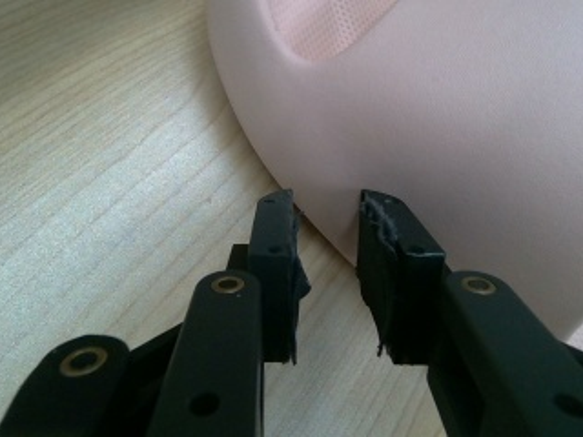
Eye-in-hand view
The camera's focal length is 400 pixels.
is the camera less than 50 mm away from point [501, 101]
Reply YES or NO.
NO
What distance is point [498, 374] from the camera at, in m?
0.053
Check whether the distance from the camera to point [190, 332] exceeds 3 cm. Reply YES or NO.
YES
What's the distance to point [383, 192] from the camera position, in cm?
9.4
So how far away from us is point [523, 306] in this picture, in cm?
6.6
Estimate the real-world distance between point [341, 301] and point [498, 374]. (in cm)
7.4
